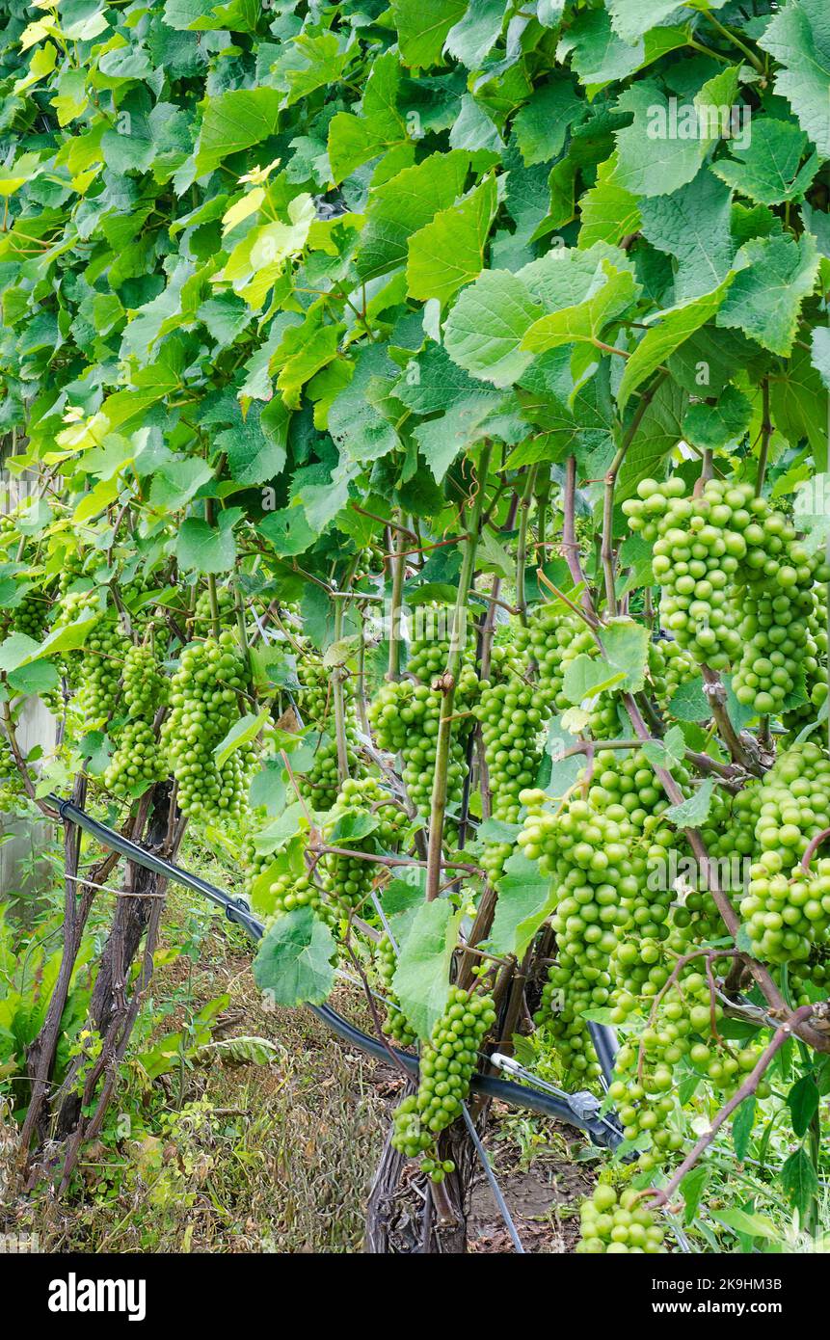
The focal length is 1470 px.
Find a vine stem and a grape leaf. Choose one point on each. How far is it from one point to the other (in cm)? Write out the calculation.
Vine stem: at (451, 687), depth ≈ 125.1 cm
Grape leaf: at (297, 959), depth ≈ 127.7 cm
Difference across the image ≈ 27.2 cm
Depth difference = 127.7 − 125.1 = 2.6 cm
Total distance = √(difference across the image² + depth difference²) = √(27.2² + 2.6²) = 27.3 cm
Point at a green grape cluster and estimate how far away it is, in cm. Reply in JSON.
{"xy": [206, 729], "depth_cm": 160.7}
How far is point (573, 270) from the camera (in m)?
0.995
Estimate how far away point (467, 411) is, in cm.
110.9
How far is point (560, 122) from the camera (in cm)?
111.3
